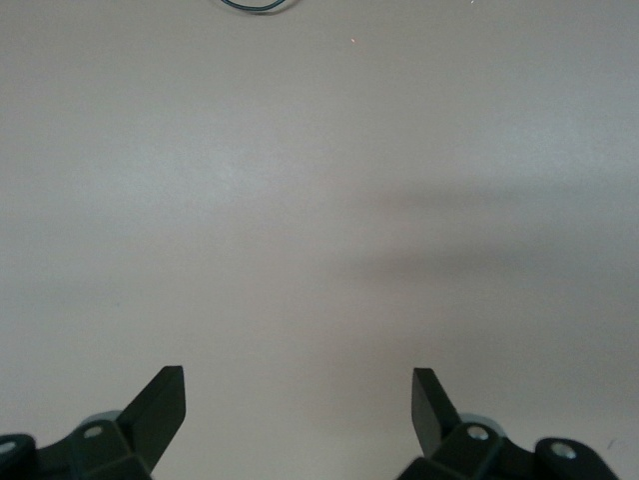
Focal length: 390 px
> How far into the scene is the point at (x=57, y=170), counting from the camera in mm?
553mm.
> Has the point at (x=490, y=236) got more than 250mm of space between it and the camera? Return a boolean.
True
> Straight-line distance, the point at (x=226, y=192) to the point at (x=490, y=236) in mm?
374mm.
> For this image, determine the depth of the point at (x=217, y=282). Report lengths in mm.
565mm.
